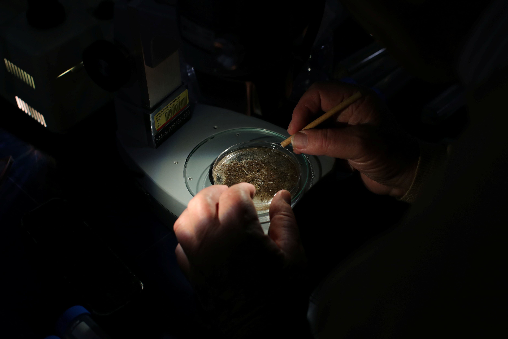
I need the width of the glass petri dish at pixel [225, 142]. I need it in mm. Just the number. 101
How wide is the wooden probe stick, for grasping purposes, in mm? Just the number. 4
